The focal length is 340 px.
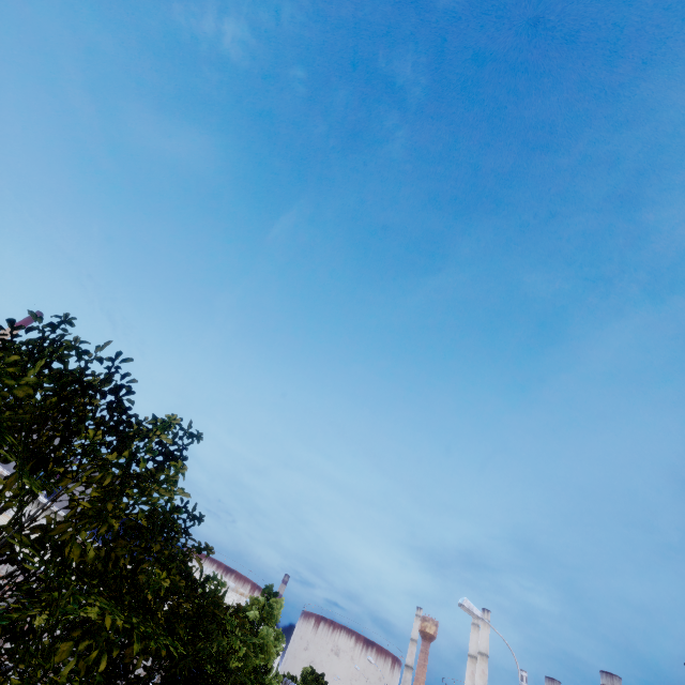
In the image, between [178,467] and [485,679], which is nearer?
[178,467]

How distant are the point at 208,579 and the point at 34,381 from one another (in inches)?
177

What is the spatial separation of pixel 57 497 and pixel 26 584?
0.99 metres

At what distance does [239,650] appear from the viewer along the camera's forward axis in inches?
472

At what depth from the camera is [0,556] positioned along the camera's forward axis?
4.00 metres

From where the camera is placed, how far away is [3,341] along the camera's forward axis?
4910mm

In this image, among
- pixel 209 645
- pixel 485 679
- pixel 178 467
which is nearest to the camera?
pixel 178 467

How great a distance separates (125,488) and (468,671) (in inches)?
4276

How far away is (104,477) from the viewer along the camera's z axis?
4.54m

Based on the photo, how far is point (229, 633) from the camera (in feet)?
40.6

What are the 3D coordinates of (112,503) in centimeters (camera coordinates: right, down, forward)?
(-281, 197, 419)

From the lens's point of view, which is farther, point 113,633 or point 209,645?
point 209,645

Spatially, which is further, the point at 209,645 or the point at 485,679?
the point at 485,679

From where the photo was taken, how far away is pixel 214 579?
15.2 metres

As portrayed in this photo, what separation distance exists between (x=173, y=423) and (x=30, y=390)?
1784 mm

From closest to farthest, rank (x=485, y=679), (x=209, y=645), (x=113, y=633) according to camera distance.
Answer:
(x=113, y=633)
(x=209, y=645)
(x=485, y=679)

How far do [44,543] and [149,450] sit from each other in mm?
1399

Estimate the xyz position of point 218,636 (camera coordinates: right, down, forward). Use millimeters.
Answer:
(-4049, 9624, 11219)

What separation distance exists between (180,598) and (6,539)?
7.74ft

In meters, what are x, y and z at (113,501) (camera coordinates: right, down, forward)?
(-2.72, 1.89, 4.08)

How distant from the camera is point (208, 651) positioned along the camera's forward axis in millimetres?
10625

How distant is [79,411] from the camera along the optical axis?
4305 millimetres

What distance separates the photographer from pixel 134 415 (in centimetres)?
470
